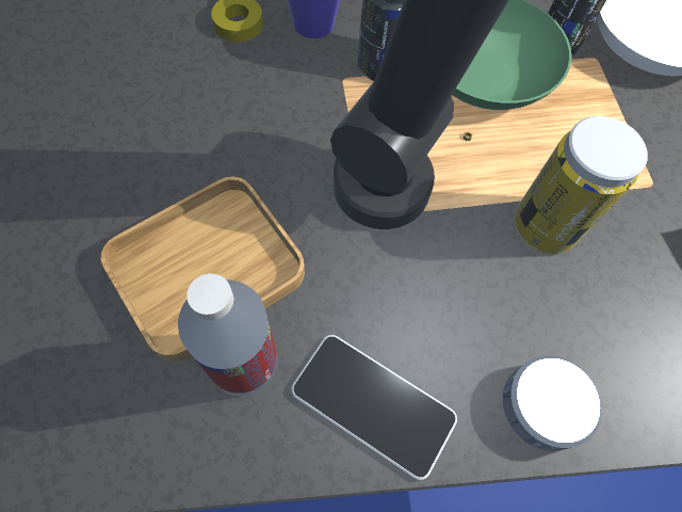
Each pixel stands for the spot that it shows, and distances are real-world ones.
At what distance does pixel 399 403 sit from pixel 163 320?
0.251 meters

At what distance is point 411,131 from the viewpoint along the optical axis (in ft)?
1.579

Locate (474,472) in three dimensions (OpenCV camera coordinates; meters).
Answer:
(0.125, 0.201, 0.505)

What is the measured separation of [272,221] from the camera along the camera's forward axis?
58.6cm

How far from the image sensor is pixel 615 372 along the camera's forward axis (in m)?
0.550

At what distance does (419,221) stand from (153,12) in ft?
1.541

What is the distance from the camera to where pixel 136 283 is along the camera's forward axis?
1.865 feet

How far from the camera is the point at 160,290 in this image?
0.566 metres

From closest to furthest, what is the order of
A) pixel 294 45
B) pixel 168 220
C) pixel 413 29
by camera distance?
pixel 413 29 < pixel 168 220 < pixel 294 45

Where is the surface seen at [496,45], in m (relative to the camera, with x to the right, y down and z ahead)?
(0.209, -0.283, 0.728)

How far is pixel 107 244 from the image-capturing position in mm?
563

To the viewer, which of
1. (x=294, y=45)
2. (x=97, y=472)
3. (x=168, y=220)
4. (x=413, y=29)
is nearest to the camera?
(x=413, y=29)

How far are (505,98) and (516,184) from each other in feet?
0.410

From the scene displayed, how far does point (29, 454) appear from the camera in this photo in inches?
19.55

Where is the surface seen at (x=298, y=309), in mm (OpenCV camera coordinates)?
(-44, 56, 566)

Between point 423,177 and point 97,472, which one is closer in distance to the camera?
point 97,472

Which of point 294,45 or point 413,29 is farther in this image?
point 294,45

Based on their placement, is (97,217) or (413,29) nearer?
(413,29)

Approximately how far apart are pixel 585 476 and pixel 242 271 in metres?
1.188

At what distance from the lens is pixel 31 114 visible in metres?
0.660

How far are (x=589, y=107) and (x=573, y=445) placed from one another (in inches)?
17.04

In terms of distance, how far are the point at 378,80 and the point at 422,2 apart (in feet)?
0.334

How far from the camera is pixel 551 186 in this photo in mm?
520
